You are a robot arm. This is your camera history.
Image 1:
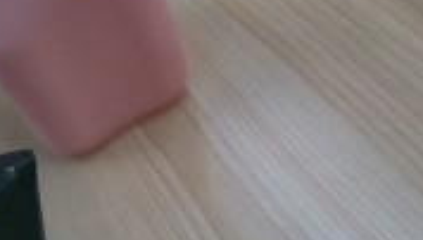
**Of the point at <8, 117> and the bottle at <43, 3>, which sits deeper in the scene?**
the point at <8, 117>

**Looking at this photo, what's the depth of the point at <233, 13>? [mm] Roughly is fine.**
roughly 251 millimetres

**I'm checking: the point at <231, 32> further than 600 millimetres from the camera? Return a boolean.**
false

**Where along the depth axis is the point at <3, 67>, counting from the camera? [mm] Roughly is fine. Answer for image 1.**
roughly 167 millimetres

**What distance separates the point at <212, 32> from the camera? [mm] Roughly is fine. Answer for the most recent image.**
roughly 245 millimetres

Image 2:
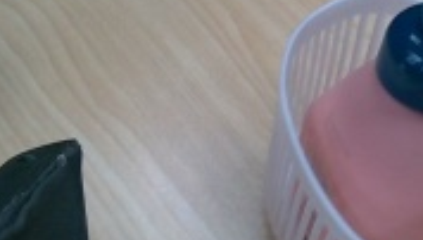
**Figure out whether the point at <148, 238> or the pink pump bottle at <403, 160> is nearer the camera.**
the pink pump bottle at <403, 160>

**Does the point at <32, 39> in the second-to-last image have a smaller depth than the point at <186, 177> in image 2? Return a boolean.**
true

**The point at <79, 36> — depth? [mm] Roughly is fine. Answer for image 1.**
roughly 171 millimetres

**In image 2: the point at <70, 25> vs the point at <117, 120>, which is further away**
the point at <70, 25>

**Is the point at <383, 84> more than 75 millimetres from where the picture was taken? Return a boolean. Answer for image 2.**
true

